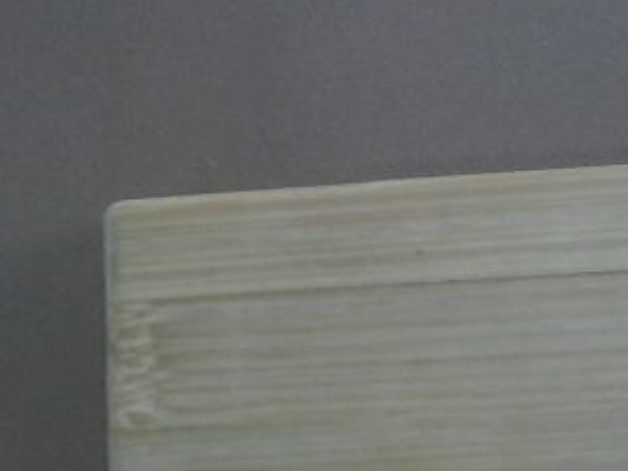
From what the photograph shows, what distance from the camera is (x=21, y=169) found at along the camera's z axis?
7.85 inches

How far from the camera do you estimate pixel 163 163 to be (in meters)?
0.198

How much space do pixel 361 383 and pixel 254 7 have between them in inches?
3.28

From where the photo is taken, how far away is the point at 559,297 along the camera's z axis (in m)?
0.174

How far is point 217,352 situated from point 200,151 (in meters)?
0.046

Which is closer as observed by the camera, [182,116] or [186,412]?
[186,412]

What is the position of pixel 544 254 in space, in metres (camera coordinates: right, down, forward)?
(0.042, 0.003, 0.175)

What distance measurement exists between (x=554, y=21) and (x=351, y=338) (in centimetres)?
8.1

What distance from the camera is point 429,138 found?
196mm

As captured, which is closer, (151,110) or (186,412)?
(186,412)

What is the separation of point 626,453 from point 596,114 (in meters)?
0.069

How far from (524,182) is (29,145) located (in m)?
0.102

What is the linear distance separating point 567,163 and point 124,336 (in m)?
0.095

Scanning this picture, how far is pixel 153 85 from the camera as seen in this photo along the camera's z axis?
0.200 m

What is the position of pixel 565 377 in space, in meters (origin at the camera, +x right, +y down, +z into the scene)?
(0.045, 0.026, 0.172)

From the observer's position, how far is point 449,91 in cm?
19.7

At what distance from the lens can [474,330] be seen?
173 mm

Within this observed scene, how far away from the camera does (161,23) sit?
20.2 cm

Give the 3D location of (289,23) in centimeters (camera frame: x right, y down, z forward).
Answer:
(-0.5, -4.5, 20.1)

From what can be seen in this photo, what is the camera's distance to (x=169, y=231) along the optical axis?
0.587ft

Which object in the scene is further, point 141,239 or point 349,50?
point 349,50
